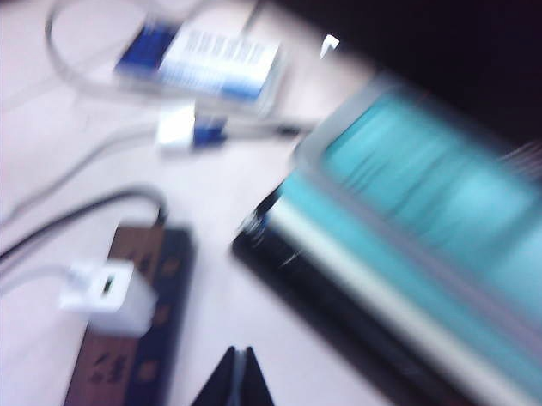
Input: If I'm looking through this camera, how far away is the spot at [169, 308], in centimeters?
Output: 33.8cm
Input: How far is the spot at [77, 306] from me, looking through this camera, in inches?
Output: 10.7in
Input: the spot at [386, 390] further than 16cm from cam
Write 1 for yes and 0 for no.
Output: 1
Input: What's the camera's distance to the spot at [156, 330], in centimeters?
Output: 32.8cm
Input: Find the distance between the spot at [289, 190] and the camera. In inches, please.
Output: 12.8in
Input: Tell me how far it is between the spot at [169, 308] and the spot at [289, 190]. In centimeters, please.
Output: 14.5cm
